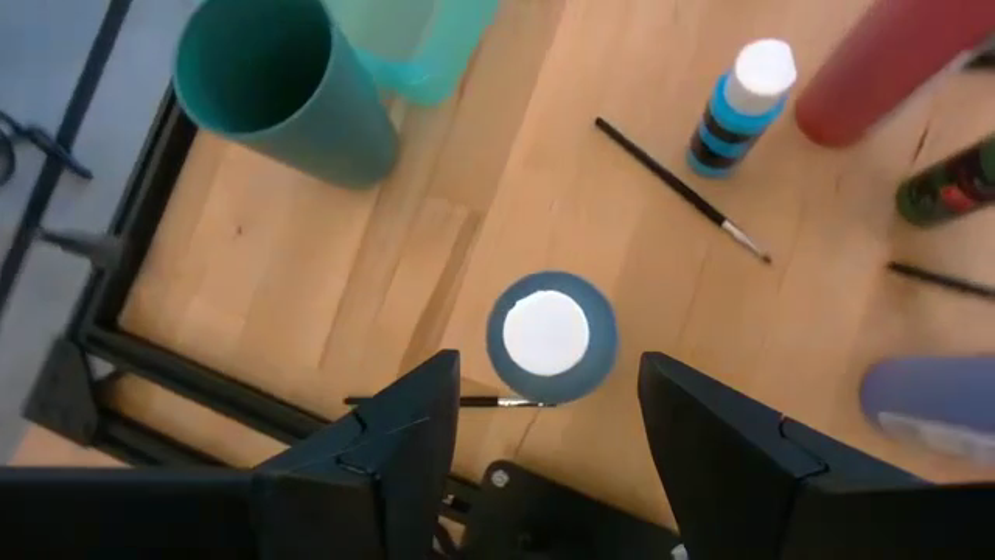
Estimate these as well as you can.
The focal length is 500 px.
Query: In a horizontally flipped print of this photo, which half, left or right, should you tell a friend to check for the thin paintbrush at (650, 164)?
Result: left
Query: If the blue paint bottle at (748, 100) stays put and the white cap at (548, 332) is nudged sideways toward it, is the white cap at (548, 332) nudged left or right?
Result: right
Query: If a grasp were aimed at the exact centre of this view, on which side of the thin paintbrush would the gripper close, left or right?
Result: left
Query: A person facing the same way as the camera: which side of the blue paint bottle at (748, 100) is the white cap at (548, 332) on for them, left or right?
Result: left
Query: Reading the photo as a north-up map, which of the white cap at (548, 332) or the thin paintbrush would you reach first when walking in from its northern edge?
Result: the thin paintbrush
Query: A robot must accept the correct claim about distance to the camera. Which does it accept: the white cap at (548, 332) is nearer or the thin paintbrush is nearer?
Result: the white cap is nearer
